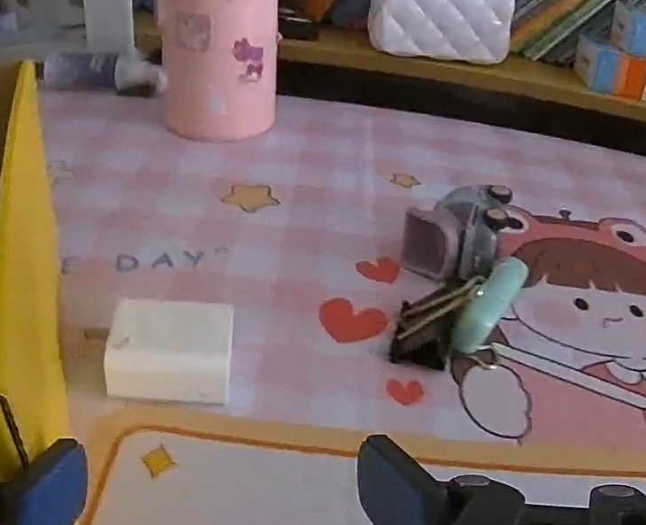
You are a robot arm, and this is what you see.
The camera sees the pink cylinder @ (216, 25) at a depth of 0.426 m.
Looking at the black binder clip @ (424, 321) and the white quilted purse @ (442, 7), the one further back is the white quilted purse.
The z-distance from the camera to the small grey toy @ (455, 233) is 0.343 m.
